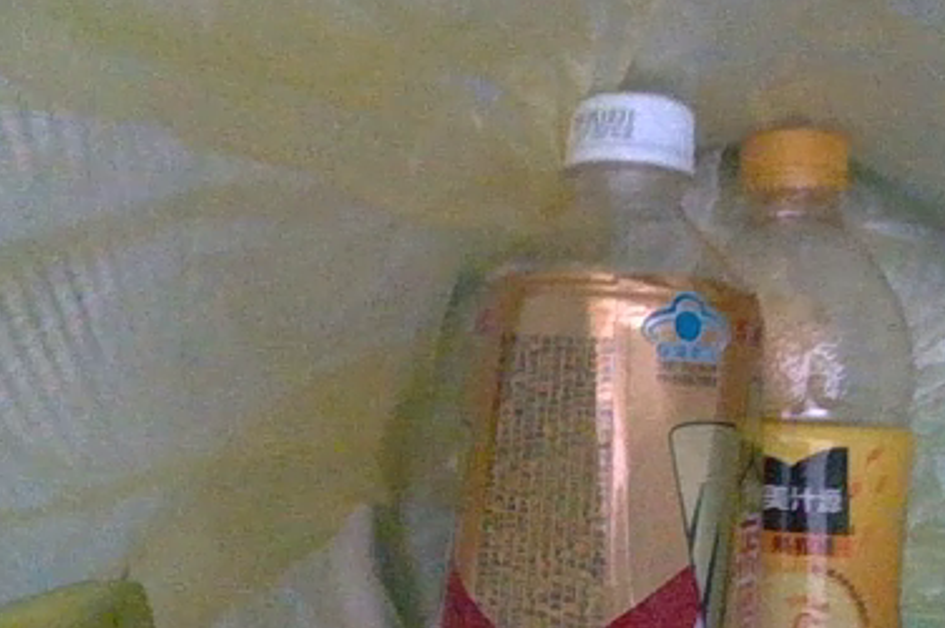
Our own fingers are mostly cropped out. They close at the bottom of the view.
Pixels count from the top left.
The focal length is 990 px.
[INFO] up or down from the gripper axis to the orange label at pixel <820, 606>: Down.
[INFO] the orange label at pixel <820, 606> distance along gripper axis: 10 centimeters.
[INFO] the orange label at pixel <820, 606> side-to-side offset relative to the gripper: Right by 6 centimeters.
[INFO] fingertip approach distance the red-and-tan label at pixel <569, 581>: 7 centimeters.
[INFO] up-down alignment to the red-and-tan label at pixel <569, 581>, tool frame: Down by 6 centimeters.
